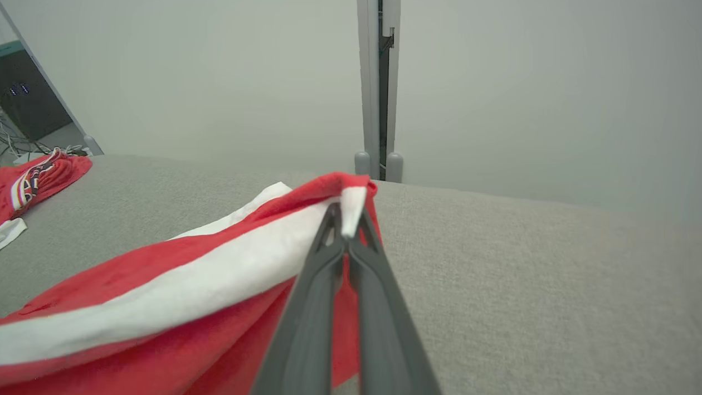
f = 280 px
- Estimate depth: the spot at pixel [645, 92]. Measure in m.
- 0.418 m.
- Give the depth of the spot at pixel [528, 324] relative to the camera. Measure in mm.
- 199 mm.
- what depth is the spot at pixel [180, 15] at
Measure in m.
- 0.554 m.
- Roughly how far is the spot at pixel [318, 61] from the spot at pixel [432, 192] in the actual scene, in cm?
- 36.9 cm.
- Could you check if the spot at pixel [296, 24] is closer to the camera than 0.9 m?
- Yes.
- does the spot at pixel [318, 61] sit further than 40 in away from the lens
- No.
